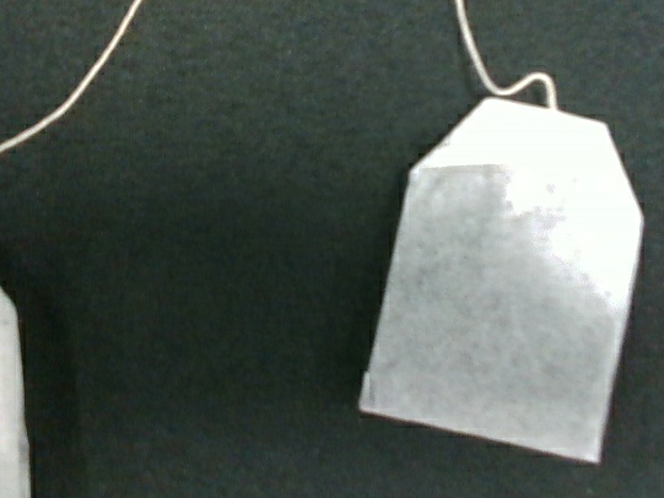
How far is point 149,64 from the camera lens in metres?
0.134

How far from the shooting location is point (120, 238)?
13.4 cm

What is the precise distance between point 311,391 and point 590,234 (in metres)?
0.055

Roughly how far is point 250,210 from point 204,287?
0.64 inches

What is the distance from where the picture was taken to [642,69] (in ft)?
0.438

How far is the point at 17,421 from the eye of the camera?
0.126m

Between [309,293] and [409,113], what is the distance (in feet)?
0.121

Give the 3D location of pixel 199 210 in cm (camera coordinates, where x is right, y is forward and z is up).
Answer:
(-2.4, 13.4, 0.7)

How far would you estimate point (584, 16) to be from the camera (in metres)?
0.133

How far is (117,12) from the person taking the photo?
5.26 inches

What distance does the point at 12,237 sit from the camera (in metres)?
0.134

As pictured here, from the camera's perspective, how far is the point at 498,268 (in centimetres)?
12.6

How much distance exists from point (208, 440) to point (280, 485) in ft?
0.050

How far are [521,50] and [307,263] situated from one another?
5.4 centimetres

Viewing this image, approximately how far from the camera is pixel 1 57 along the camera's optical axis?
134 millimetres

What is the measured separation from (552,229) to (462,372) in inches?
1.12

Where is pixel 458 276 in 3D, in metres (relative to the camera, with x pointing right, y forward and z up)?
(0.021, 0.127, -0.005)

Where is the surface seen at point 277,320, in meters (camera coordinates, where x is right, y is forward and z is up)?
(-0.010, 0.134, -0.013)
